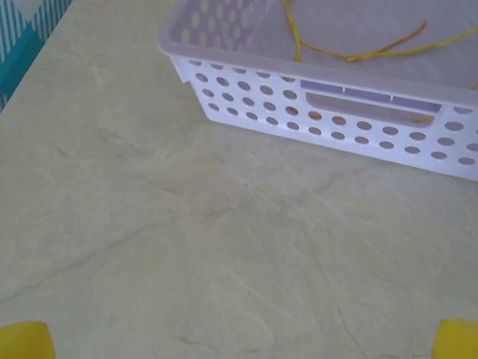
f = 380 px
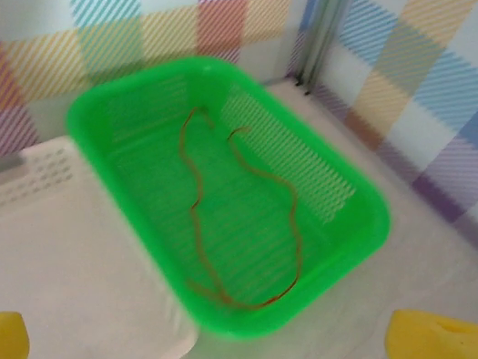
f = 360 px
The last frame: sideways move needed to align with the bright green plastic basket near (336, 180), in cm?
Right 16.6 centimeters.
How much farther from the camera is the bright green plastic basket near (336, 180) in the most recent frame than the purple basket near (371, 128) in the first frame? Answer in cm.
22.3 centimeters.
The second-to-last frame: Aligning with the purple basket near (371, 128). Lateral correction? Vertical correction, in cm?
Right 7.6 centimeters, up 1.1 centimeters.
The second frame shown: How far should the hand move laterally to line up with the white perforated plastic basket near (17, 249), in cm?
Left 22.7 centimeters.
